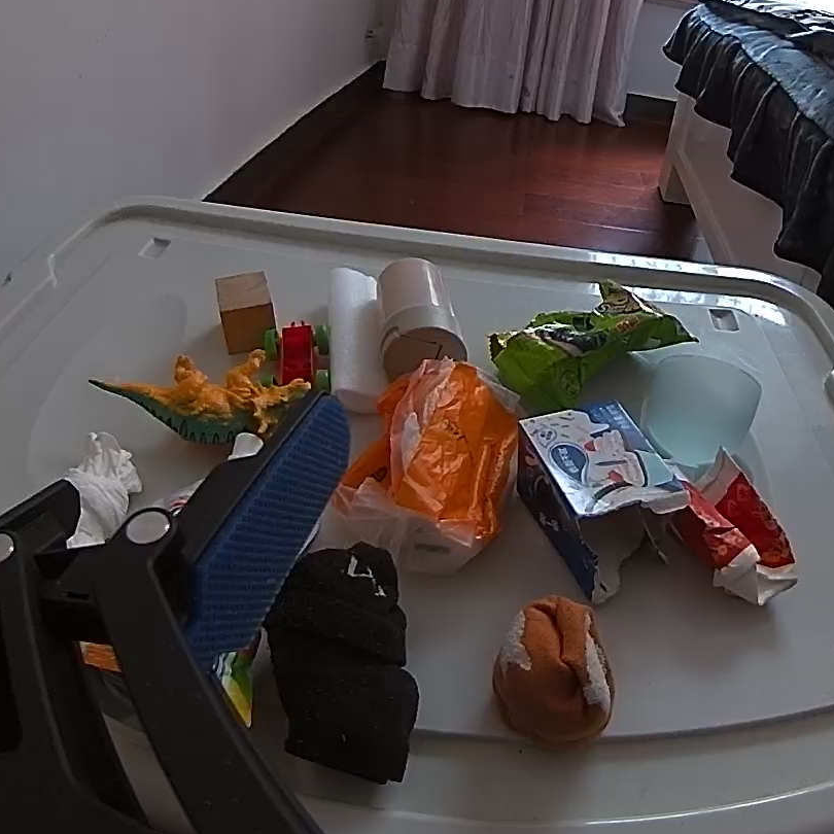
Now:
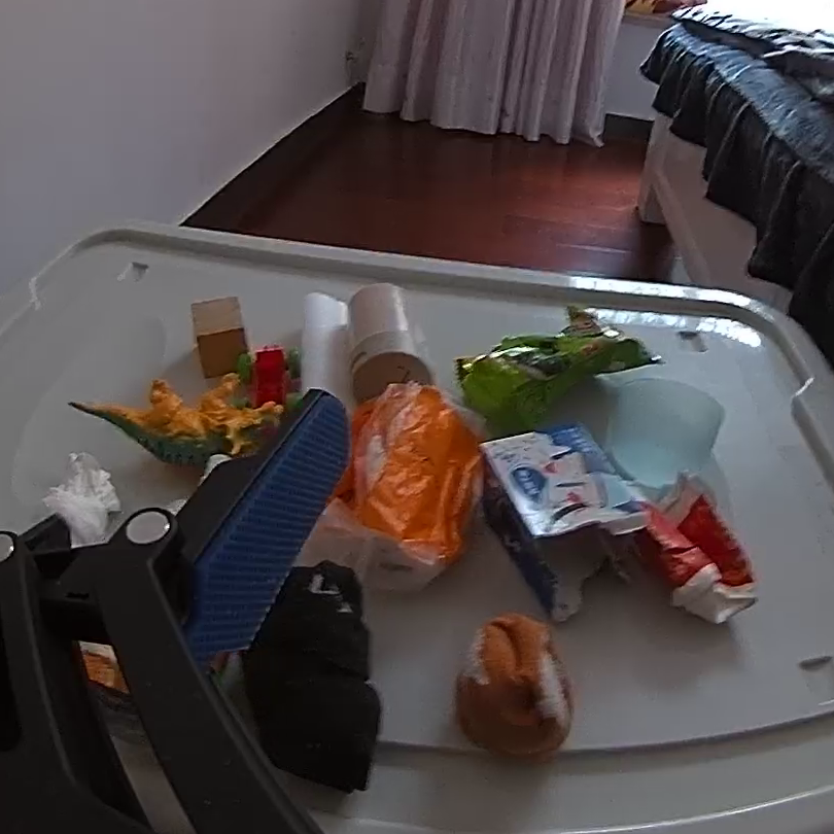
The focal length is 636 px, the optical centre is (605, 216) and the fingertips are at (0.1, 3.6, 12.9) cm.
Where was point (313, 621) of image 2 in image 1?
[344, 606]
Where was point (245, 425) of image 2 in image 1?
[273, 403]
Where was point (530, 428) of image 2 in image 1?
[567, 406]
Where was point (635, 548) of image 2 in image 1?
[674, 527]
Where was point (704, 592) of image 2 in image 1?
[746, 573]
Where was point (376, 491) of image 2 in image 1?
[411, 470]
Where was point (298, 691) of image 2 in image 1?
[326, 679]
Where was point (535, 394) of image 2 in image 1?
[570, 371]
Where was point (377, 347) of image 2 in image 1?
[409, 322]
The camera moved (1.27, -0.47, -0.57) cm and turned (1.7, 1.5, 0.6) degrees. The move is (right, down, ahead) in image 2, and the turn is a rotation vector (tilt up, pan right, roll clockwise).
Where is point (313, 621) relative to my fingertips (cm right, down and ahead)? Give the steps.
In image 1: (344, 606)
Lens distortion: too large to triangulate
Depth ~ 17.5 cm
Right of the camera ~ -10.4 cm
Down from the camera ~ 14.4 cm
Offset = (right, down, depth) - fingertips = (-10.4, 14.4, 17.5) - (0.1, 3.6, 12.9) = (-10.5, 10.8, 4.6) cm
Between the fingers? no
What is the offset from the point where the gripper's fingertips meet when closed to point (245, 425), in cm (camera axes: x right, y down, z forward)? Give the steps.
In image 1: (273, 403)
Lens distortion: too large to triangulate
Depth ~ 28.3 cm
Right of the camera ~ -19.0 cm
Down from the camera ~ 11.0 cm
Offset = (right, down, depth) - fingertips = (-19.0, 11.0, 28.3) - (0.1, 3.6, 12.9) = (-19.1, 7.4, 15.4) cm
Between the fingers? no
